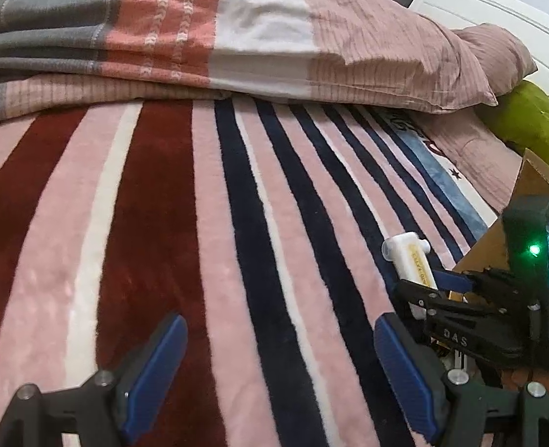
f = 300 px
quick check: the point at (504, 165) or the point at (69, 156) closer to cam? the point at (69, 156)
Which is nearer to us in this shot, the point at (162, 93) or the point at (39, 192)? the point at (39, 192)
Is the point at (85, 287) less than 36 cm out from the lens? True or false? true
